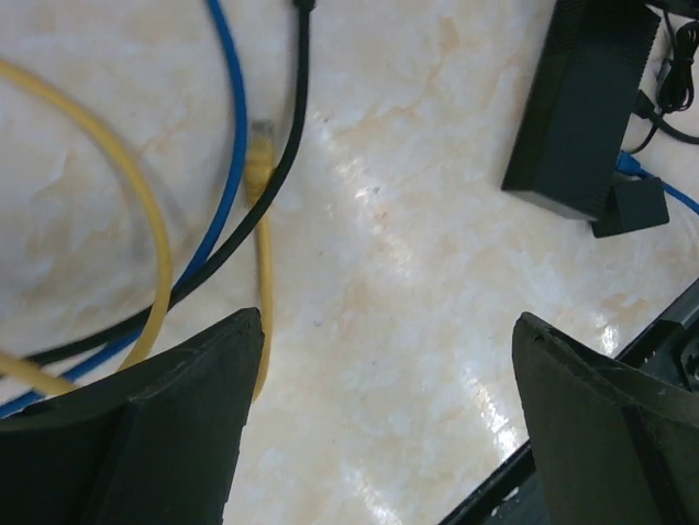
Pixel column 534, row 231 lies at roughly 31.8 cm from the camera.
The range from the camera to pixel column 597, row 91 is 28.6 cm.
From where the picture was taken, pixel column 388, row 193 is about 27.6 cm away.
